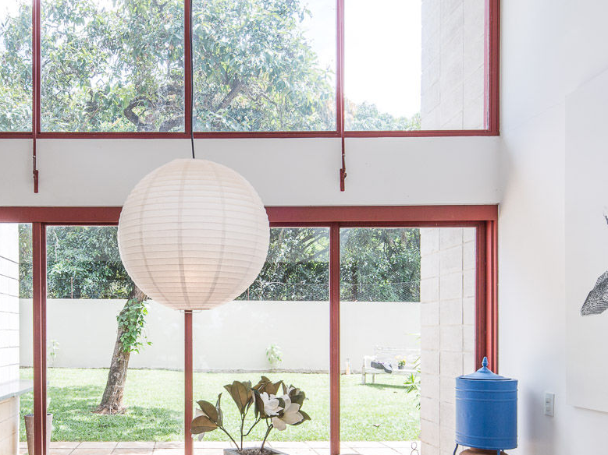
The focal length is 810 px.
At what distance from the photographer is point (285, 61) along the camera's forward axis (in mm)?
5124

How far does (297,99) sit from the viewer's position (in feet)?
16.8

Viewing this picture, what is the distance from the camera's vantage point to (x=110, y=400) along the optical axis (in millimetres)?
4916

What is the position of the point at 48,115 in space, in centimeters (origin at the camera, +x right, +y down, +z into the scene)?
(-159, -70, 487)

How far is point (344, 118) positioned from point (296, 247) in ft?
2.81

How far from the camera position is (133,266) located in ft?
9.63

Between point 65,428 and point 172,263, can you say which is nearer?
point 172,263

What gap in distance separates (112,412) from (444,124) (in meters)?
2.73

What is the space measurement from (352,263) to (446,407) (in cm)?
103

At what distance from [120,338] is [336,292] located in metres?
1.36

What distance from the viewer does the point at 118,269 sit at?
495 cm

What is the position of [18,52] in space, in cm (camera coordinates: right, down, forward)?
(-179, -110, 488)

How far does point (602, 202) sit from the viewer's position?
3.83m

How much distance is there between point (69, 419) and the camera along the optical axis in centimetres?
489

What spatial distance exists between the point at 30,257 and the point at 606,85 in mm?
3326

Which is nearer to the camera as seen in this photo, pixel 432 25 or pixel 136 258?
pixel 136 258

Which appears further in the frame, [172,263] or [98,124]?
[98,124]

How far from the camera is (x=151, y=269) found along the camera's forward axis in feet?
9.45

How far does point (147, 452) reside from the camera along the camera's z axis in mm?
4928

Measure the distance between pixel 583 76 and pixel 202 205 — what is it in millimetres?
2183

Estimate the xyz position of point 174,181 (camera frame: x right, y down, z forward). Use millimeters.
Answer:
(-464, -163, 2863)
